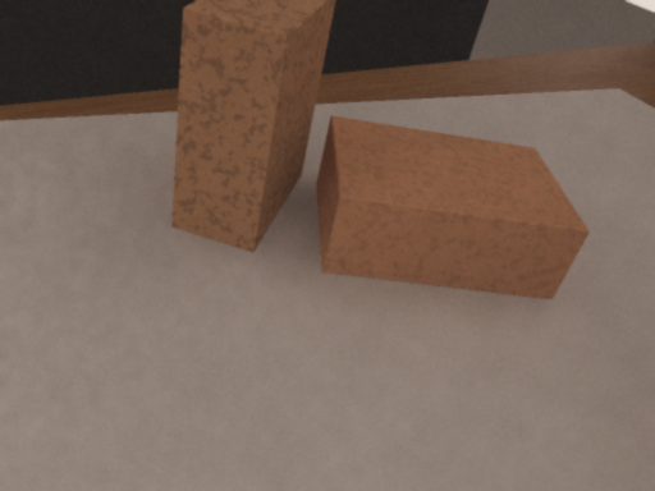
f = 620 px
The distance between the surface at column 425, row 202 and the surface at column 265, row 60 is 0.093 metres.
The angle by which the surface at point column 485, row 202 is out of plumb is 90°.
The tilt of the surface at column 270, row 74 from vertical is 0°.
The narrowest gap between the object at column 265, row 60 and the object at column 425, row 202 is 0.010 metres.
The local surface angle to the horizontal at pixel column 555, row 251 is 90°.
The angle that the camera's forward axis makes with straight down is 54°.
